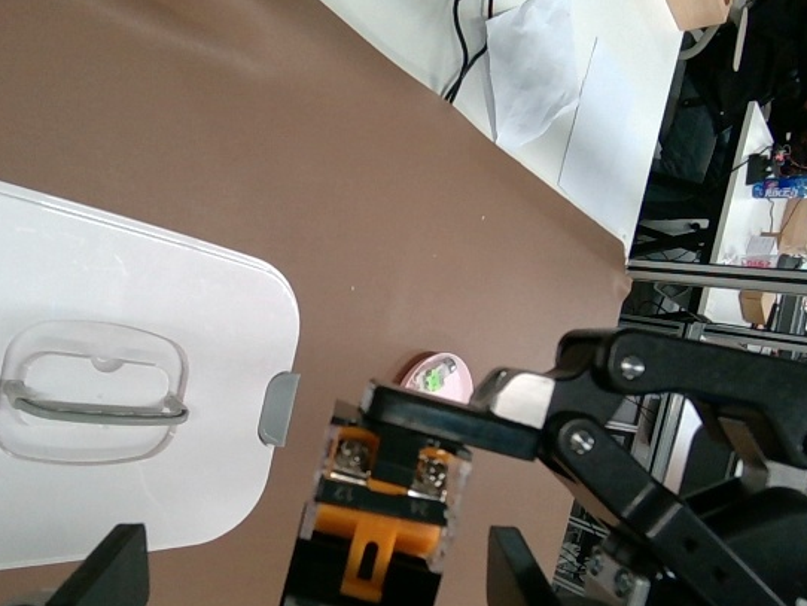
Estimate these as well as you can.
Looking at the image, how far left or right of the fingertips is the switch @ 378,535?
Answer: Right: 0.6 in
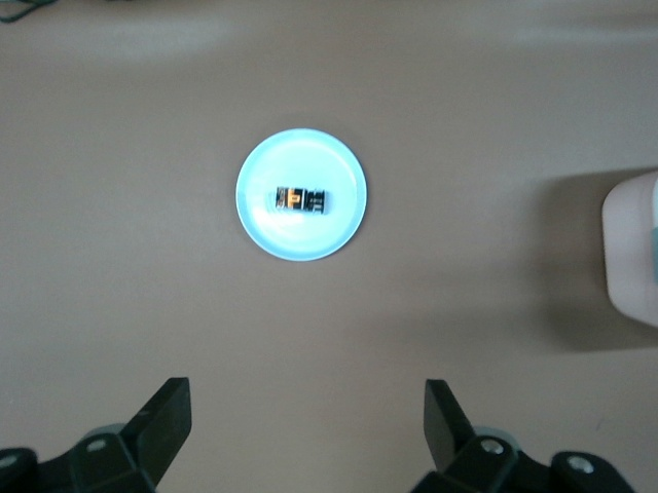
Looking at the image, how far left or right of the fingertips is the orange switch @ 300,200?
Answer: Left: 1.3 in
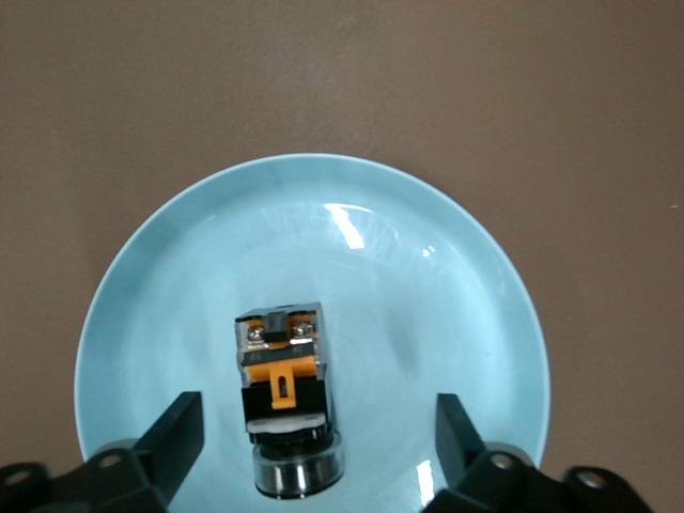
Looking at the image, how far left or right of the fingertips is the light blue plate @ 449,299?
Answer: Right: 2.1 in
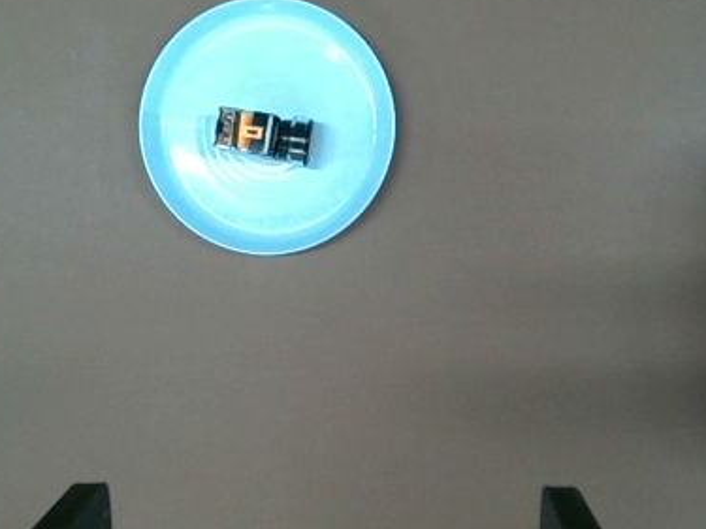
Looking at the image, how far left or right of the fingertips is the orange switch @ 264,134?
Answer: Left: 2.5 in
